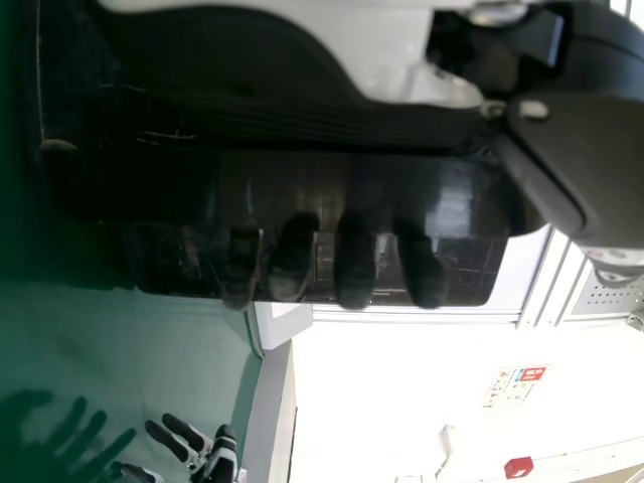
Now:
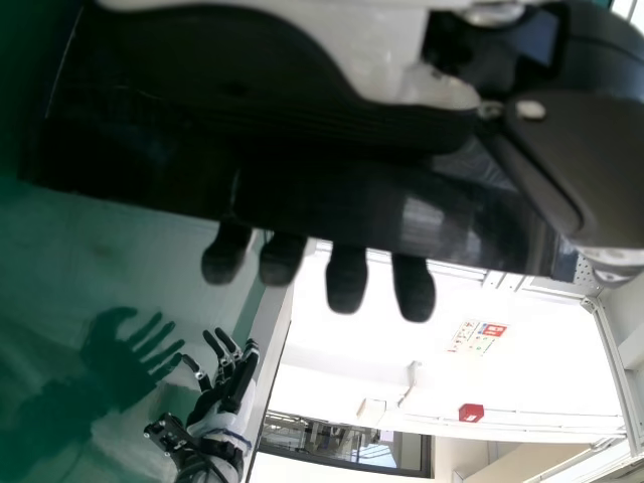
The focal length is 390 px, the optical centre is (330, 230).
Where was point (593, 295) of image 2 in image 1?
[638, 309]
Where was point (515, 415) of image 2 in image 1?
[567, 458]
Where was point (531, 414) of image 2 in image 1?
[584, 452]
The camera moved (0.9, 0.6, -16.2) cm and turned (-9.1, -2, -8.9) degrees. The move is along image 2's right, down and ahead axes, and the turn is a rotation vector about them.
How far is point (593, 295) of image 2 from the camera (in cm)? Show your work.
In image 1: (638, 309)
Lens distortion: too large to triangulate
Depth by eye ≈ 86.1 cm
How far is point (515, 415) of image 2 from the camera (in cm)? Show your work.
In image 1: (567, 458)
Lens distortion: too large to triangulate
Depth by eye ≈ 119.2 cm
